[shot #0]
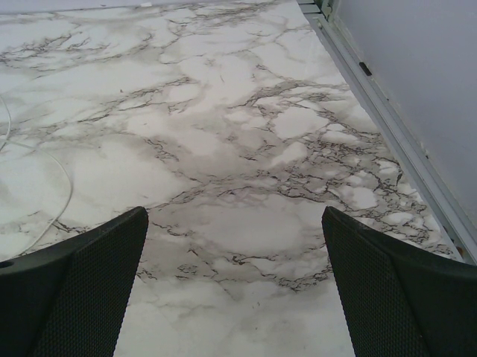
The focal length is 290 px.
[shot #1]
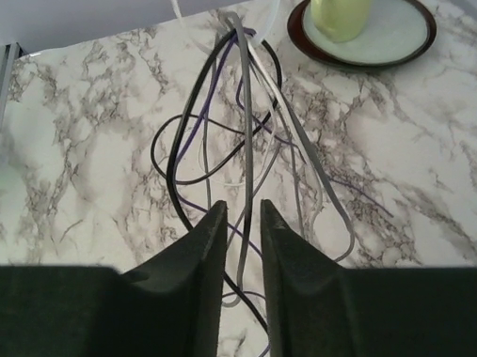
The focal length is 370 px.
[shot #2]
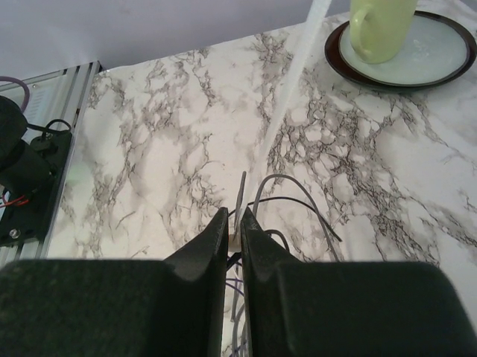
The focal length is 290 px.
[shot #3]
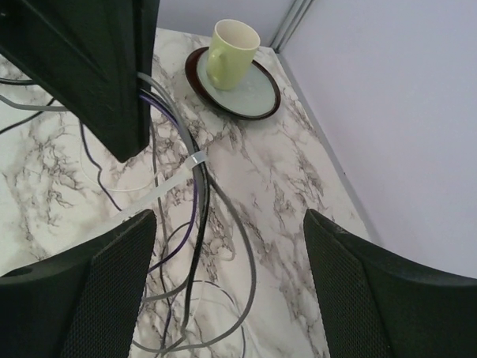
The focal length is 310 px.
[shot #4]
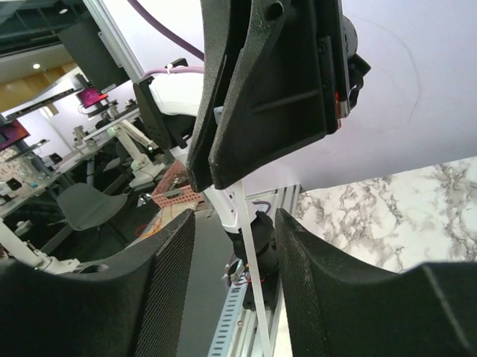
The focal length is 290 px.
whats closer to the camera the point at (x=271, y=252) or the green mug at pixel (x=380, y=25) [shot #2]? the point at (x=271, y=252)
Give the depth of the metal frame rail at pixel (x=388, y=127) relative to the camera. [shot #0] 302 mm
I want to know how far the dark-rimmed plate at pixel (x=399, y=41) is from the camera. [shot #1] 486 mm
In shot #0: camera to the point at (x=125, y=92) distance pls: 314 mm
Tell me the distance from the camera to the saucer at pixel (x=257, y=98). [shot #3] 627 mm
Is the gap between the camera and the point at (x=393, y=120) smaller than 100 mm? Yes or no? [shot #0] no
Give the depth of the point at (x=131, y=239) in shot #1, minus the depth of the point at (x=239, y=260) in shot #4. -259 mm
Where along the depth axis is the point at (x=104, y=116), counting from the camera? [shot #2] 503 mm
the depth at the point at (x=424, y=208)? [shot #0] 244 mm
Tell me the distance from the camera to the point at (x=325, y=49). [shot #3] 718 mm
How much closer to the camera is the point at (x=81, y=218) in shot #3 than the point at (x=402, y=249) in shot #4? 144 mm
